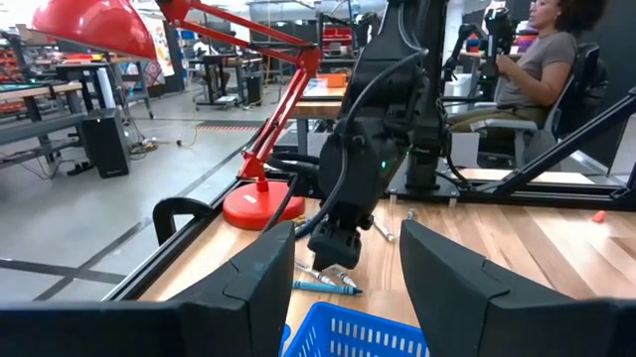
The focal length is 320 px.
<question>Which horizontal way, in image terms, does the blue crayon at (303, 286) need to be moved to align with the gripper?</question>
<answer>Right</answer>
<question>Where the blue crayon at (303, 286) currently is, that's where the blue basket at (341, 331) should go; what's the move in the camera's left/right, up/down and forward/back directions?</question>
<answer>4.0 centimetres to the left, 1.0 centimetres up and 10.1 centimetres forward</answer>
